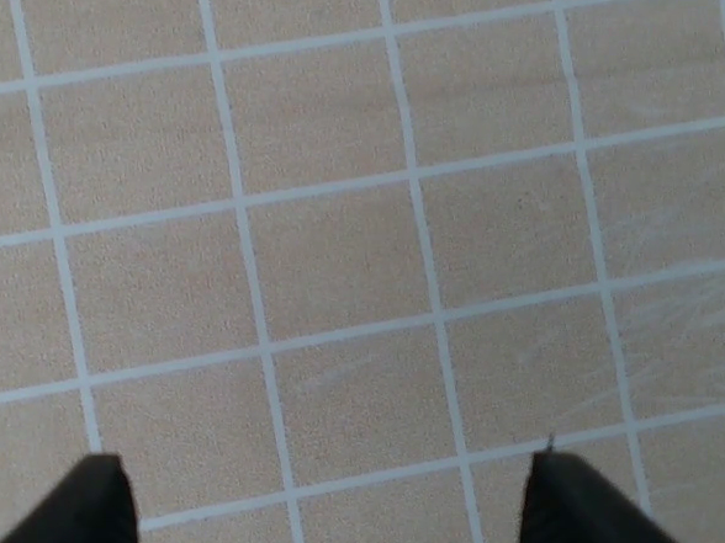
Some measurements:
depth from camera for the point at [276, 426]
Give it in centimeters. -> About 29.5 cm
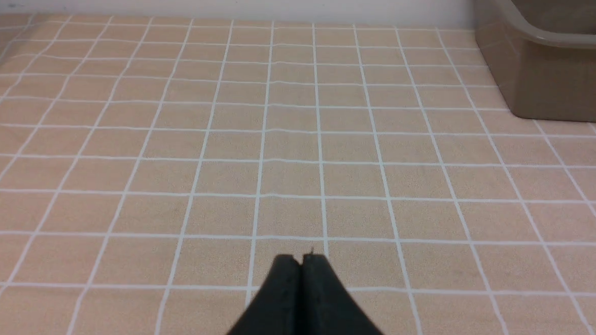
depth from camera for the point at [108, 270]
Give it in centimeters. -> About 28.1 cm
